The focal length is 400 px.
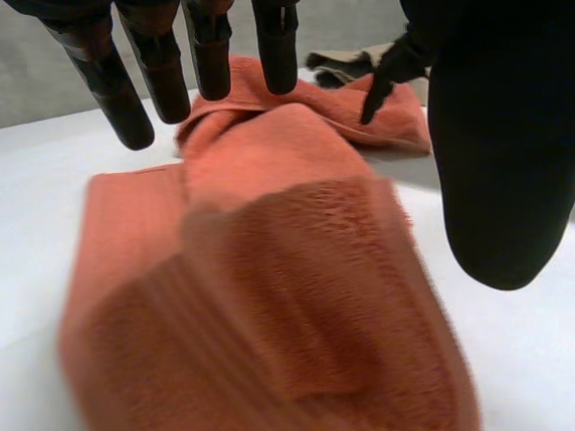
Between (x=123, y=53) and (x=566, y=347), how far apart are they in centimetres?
74.7

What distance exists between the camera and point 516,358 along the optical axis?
0.616ft

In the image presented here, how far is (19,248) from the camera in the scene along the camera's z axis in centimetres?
29.6

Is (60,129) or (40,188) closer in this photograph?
(40,188)

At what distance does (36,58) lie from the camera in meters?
0.611

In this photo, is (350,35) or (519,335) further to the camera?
(350,35)

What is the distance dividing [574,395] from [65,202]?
383mm

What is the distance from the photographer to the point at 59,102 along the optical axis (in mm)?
653

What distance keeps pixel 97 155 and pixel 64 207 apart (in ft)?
0.427

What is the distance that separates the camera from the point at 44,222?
0.323m

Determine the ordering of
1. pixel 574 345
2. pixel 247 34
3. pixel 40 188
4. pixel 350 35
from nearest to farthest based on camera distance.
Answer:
pixel 574 345, pixel 40 188, pixel 247 34, pixel 350 35

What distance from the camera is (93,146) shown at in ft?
1.598

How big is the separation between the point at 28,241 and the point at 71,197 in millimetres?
68

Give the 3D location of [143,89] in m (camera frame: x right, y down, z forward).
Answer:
(-0.268, -0.234, 0.734)

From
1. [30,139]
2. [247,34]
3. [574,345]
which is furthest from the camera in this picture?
[247,34]

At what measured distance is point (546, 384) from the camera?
17.4 centimetres

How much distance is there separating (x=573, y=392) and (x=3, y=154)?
590 millimetres

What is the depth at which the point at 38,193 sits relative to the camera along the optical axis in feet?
1.219

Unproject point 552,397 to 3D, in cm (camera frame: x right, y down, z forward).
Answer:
(11.5, 7.9, 16.9)

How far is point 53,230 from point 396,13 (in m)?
1.164

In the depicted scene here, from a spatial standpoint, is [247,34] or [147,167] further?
[247,34]

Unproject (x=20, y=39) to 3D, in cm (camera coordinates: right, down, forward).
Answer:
(-40.0, -26.4, 59.0)

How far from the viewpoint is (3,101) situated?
0.600 m
